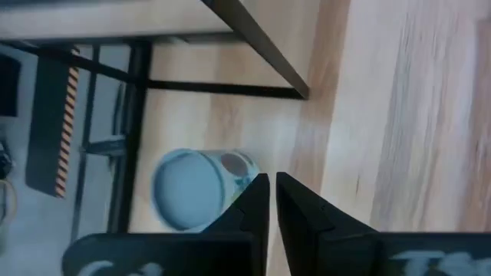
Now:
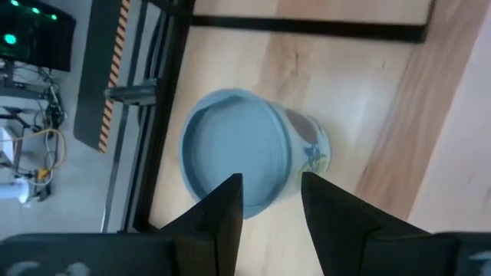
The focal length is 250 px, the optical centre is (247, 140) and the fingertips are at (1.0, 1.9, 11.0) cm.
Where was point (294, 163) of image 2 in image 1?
[227, 194]
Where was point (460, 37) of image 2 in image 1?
[327, 96]
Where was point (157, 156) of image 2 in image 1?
[128, 194]
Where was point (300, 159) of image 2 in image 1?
[232, 189]
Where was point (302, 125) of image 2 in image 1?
[234, 162]
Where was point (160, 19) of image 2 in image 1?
[120, 83]
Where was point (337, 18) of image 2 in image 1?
[256, 83]
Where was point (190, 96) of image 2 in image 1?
[154, 147]
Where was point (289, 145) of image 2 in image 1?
[223, 184]
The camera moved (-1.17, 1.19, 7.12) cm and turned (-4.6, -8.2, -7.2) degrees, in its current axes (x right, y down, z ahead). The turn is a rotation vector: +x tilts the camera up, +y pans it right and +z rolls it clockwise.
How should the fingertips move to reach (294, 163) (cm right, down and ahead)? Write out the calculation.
Match in image 1: (227, 194)
Lens distortion: small
With the camera's turn undone = (227, 194) rotated by (4.6, 8.2, 7.2) degrees = (258, 173)
Parallax in x = 258 - 294 = -36 px
Pixels from centre = 258 - 247 = 11 px
Depth = (focal length * move right - pixels from centre * move ahead) / parallax = (250 * (-1.17) - 11 * 7.12) / (-36) = (-292.5 - 78.32) / (-36) = -370.82 / (-36) = 10.3 cm
Right of the camera = (x - centre x) * depth / focal length = (294 - 247) * 10.3 / 250 = 1.9 cm
Down from the camera = (y - centre y) * depth / focal length = (163 - 140) * 10.3 / 250 = 0.9 cm
Offset = (right, down, depth) - fingertips = (1.9, 0.9, 10.3) - (1.0, 1.9, 11.0) = (0.9, -1.0, -0.7) cm
Would the fingertips close on that exact spot? maybe
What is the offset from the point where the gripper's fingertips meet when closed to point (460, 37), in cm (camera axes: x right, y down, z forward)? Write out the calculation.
Match in image 1: (327, 96)
Lens distortion: small
With the camera's turn undone = (327, 96) rotated by (4.6, 8.2, 7.2) degrees = (377, 85)
Parallax in x = 377 - 460 = -83 px
Pixels from centre = 377 - 247 = 130 px
Depth = (focal length * move right - pixels from centre * move ahead) / parallax = (250 * (-1.17) - 130 * 7.12) / (-83) = (-292.5 - 925.6) / (-83) = -1218.1 / (-83) = 14.7 cm
Right of the camera ≈ 12.7 cm
Down from the camera ≈ -6.2 cm
Offset = (right, down, depth) - fingertips = (12.7, -6.2, 14.7) - (1.0, 1.9, 11.0) = (11.7, -8.1, 3.7) cm
Would the fingertips close on that exact spot? no
